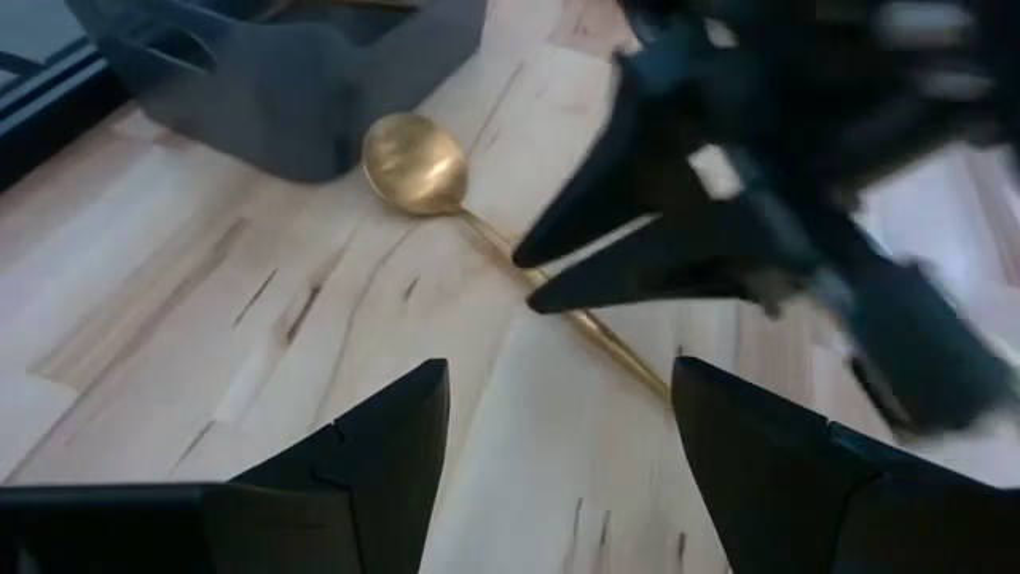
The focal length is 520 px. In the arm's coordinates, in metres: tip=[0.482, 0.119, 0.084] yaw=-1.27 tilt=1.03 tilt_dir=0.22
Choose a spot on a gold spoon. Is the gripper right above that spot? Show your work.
Gold spoon: pixel (418, 168)
Spot straight below the gripper: (514, 500)
Error right in the picture ≈ -0.048 m
Error up in the picture ≈ 0.136 m
Picture right, in the arm's axes = (cos(yaw), sin(yaw)) = (cos(-1.27), sin(-1.27)) = (0.296, -0.955)
Picture up, in the arm's axes = (-sin(yaw), cos(yaw)) = (0.955, 0.296)
Move = error right × picture right + error up × picture up = -0.048 × (0.296, -0.955) + 0.136 × (0.955, 0.296) = (0.116, 0.086) m
New position = tip + move = (0.482, 0.119) + (0.116, 0.086) = (0.598, 0.205) m
Distance to move = √(0.116² + 0.086²) = 0.144 m
Lined up (within 0.02 m)? 0.144 ≥ 0.02, so no
